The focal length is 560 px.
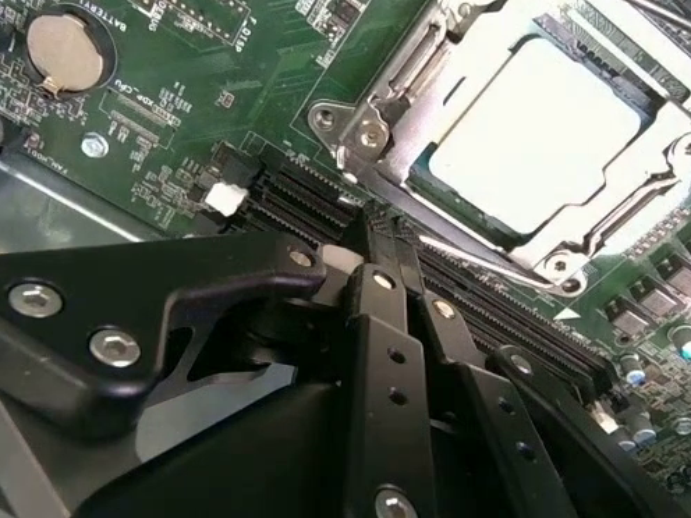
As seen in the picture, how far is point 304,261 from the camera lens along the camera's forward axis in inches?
4.40

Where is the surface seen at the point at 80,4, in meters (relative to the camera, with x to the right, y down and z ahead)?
(-0.069, -0.066, 0.143)

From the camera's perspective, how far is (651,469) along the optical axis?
0.225 meters

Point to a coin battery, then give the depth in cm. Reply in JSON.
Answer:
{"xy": [66, 55], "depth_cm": 14.4}

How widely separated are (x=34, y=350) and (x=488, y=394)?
6.9cm

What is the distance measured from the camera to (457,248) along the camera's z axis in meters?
0.172

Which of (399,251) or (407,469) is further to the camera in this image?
(399,251)

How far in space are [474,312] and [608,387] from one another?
0.052 meters

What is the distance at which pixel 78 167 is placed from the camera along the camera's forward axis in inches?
6.64

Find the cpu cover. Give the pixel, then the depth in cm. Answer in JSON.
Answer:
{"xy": [454, 46], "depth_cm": 13.4}

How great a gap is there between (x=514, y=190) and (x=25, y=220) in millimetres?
139

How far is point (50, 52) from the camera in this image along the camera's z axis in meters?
0.144

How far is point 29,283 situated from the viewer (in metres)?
0.072

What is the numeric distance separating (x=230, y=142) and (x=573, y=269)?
109mm

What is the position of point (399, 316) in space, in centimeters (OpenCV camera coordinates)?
(1.1, 1.2, 11.0)

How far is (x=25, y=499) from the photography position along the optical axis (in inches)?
2.51

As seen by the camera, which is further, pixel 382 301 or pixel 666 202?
pixel 666 202

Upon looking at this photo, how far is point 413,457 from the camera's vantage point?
0.072m

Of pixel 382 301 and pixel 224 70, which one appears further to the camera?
pixel 224 70
